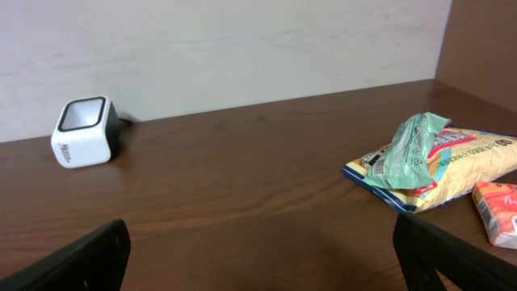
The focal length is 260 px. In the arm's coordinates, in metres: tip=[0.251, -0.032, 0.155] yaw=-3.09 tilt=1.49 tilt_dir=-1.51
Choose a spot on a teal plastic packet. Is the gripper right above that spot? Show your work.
Teal plastic packet: at (399, 170)
Going straight down, the gripper lands: below the image
Gap right in the image ~ 0.148 m
Gap up in the image ~ 0.178 m
Image right, in the arm's axes = (cos(yaw), sin(yaw)) = (cos(-3.09), sin(-3.09)) = (-0.999, -0.052)
Image up, in the arm's axes = (-sin(yaw), cos(yaw)) = (0.052, -0.999)
Move = gap right * image right + gap up * image up = 0.148 * (-0.999, -0.052) + 0.178 * (0.052, -0.999) = (-0.139, -0.186) m
Goal = tip + move = (0.251, -0.032) + (-0.139, -0.186) = (0.112, -0.218) m
Distance to move = sqrt((-0.139)**2 + (-0.186)**2) = 0.232 m
Lined up (within 0.02 m)? 0.232 >= 0.02, so no
